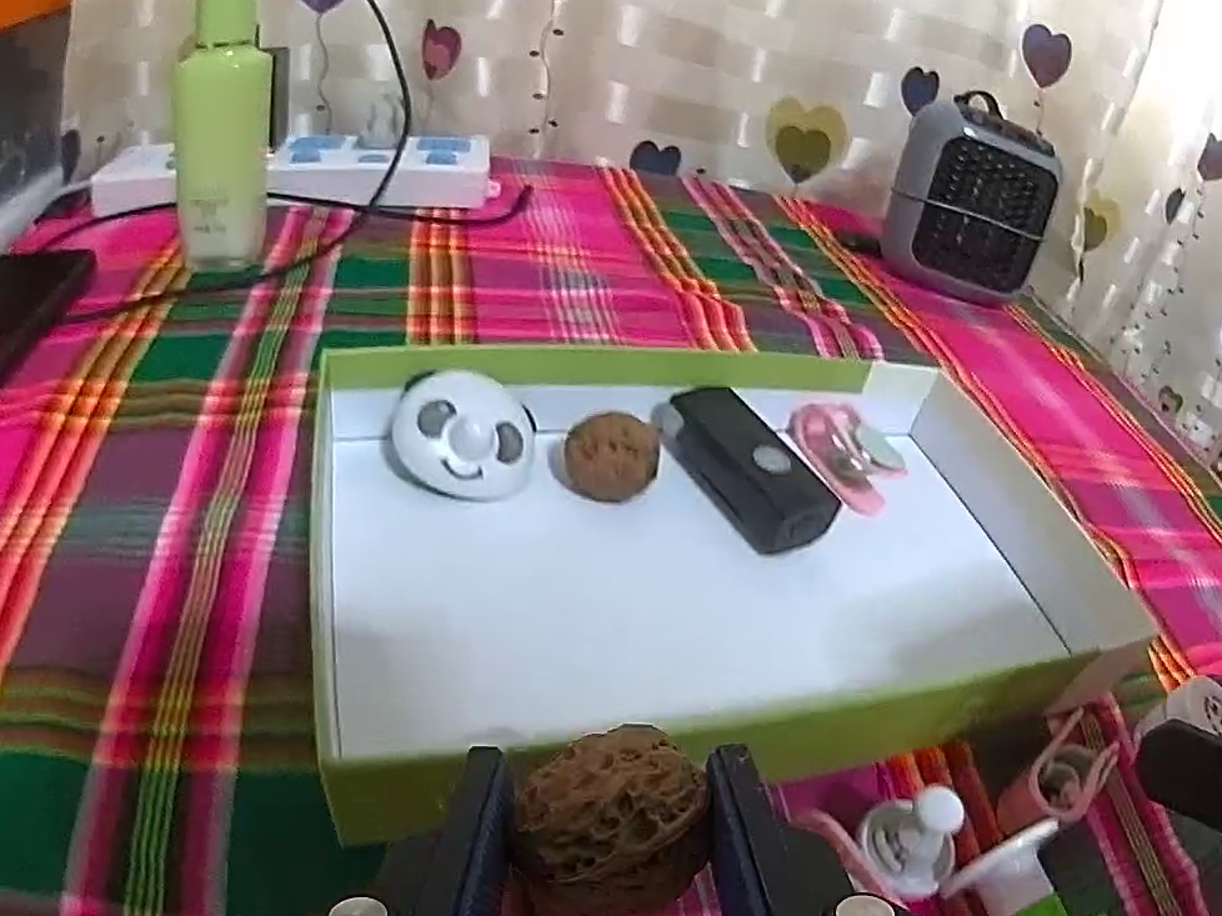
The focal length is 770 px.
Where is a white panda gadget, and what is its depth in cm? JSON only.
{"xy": [462, 440], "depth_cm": 22.2}
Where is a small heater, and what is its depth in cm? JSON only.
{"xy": [978, 206], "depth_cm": 42.1}
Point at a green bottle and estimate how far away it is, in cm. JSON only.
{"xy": [223, 109], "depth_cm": 26.7}
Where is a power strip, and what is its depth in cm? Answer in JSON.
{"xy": [357, 164], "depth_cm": 38.5}
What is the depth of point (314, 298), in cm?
31.2
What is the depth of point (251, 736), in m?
0.167
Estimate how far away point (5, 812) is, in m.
0.136
